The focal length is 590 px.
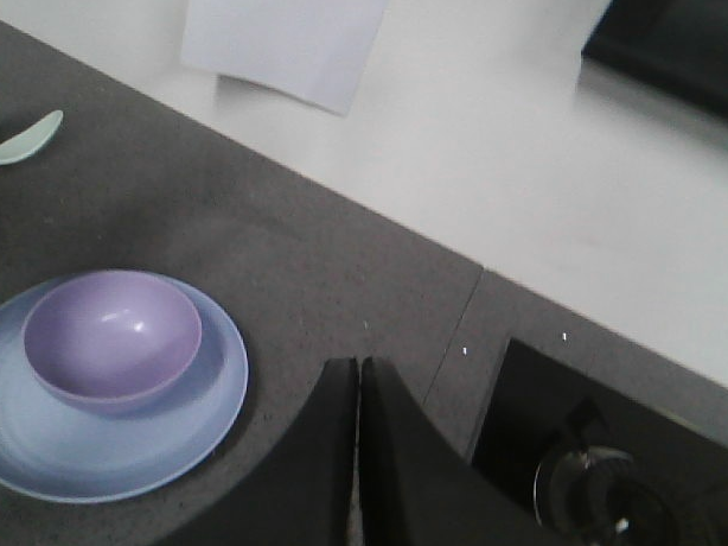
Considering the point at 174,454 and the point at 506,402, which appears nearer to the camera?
the point at 174,454

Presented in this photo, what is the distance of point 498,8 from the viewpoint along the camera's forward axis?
610 millimetres

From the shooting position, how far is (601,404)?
2.094ft

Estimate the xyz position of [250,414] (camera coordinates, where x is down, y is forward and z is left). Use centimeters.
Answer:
(12.1, 50.6, 9.6)

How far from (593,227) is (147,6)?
628 millimetres

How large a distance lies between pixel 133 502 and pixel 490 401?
13.39 inches

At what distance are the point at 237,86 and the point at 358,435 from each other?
2.443 ft

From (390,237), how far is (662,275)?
1.073 ft

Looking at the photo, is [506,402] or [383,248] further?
[383,248]

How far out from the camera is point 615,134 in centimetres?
63.6

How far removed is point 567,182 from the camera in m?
0.68

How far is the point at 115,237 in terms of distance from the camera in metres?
0.61

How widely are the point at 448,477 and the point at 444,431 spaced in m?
0.50

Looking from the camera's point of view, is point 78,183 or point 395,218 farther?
point 395,218

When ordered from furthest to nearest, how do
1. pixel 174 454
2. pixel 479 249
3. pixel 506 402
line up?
pixel 479 249 > pixel 506 402 > pixel 174 454

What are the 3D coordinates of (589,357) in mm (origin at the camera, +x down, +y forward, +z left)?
(99, 694, -263)

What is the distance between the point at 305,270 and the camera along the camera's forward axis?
662 millimetres

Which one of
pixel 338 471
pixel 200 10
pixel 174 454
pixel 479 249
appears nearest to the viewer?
pixel 338 471

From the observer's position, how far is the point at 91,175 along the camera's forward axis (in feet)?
2.22

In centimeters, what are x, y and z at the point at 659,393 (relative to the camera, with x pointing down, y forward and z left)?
(13.8, 68.6, -33.9)

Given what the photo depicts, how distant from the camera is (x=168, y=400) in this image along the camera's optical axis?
0.49 m

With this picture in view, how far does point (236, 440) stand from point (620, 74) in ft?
1.59

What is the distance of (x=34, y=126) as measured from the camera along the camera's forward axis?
27.59 inches
